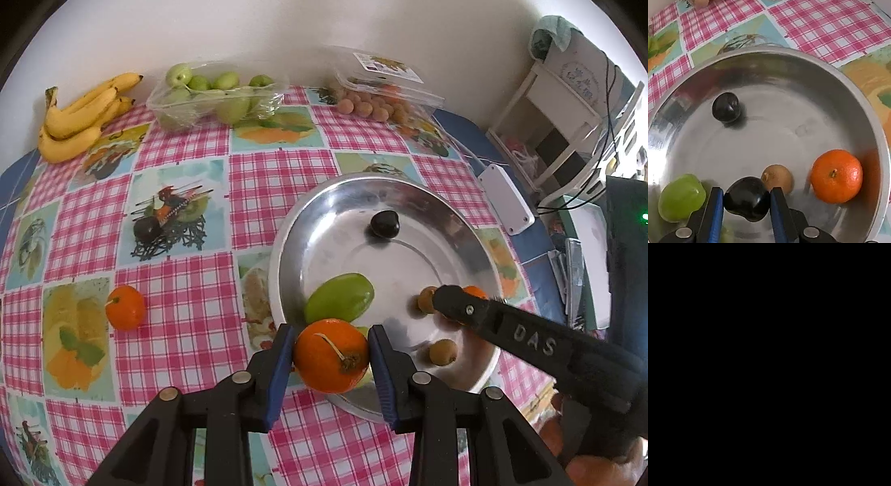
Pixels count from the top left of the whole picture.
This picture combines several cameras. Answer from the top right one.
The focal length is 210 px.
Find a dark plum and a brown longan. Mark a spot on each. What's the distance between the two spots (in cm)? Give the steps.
Dark plum: pixel (746, 205), depth ≈ 11.0 cm
Brown longan: pixel (777, 177), depth ≈ 15.2 cm
Gap across the image ≈ 2.4 cm
Depth gap = 15.2 − 11.0 = 4.2 cm
Total distance = √(gap across the image² + depth gap²) = √(2.4² + 4.2²) = 4.8 cm
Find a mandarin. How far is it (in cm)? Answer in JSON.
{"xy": [836, 175], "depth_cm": 12.7}
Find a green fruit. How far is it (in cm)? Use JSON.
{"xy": [682, 201], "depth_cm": 16.8}
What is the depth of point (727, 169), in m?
0.19
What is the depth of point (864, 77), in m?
0.17
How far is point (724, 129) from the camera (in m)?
0.21
